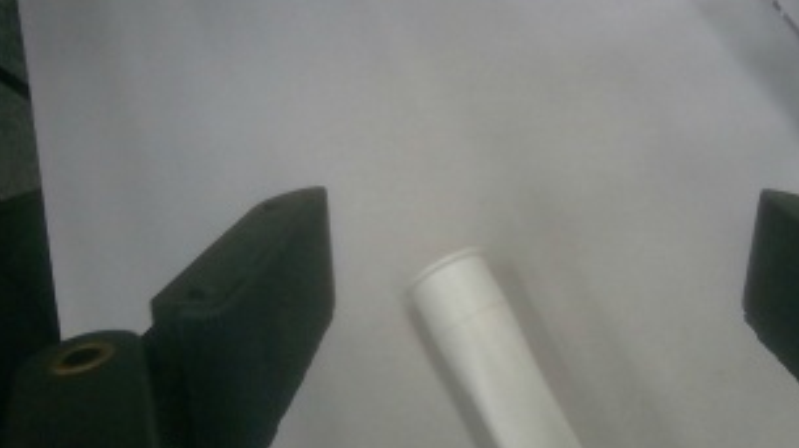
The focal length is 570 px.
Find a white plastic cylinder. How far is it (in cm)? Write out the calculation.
Location: (504, 370)
Opposite edges: (475, 402), (535, 370)
Size in the image = √((535 - 475)² + (402 - 370)²) = 68 px
Actual size ≈ 1.8 cm
Depth = focal length × actual size / size in the image = 570 × 1.8 / 68 = 15.1 cm
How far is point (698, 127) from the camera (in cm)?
20.4
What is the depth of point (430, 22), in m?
0.225
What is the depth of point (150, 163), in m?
0.204
